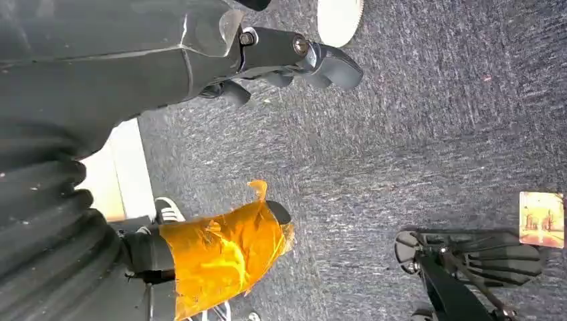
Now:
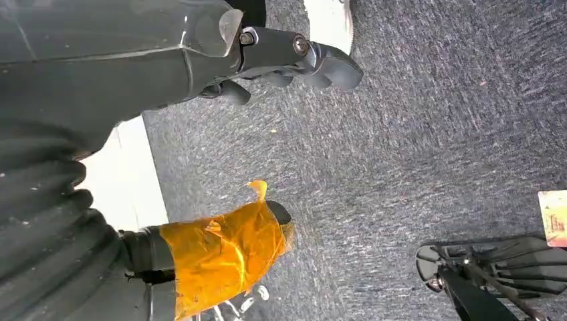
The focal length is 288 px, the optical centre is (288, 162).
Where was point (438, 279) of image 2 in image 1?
[414, 264]
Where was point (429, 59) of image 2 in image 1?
[437, 47]
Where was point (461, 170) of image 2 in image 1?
[451, 162]
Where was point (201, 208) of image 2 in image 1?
[185, 172]
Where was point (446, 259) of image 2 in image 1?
[424, 246]
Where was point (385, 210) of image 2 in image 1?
[371, 193]
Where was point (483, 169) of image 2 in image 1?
[473, 164]
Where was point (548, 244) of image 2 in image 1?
[520, 241]
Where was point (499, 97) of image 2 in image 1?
[500, 96]
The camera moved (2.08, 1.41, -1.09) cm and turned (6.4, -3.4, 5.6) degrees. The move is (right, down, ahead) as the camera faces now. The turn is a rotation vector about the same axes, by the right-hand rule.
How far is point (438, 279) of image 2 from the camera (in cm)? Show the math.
Same point in image 1: (414, 264)
Lens distortion: small
Corrected for the turn = (414, 264) rotated by (-6.4, 3.4, -5.6) degrees = (453, 291)
Parallax in x = 453 - 438 = 15 px
Pixels from centre = 453 - 288 = 165 px
Depth = (focal length × move right - pixels from centre × move ahead) / parallax = (288 × 2.08 - 165 × (-1.09)) / 15 = (599.04 - (-179.85)) / 15 = 778.89 / 15 = 51.9 cm
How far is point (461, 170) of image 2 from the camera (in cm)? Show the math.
Same point in image 1: (451, 162)
Lens distortion: small
Corrected for the turn = (451, 162) rotated by (-6.4, 3.4, -5.6) degrees = (476, 177)
Parallax in x = 476 - 461 = 15 px
Pixels from centre = 476 - 288 = 188 px
Depth = (focal length × move right - pixels from centre × move ahead) / parallax = (288 × 2.08 - 188 × (-1.09)) / 15 = (599.04 - (-204.92)) / 15 = 803.96 / 15 = 53.6 cm
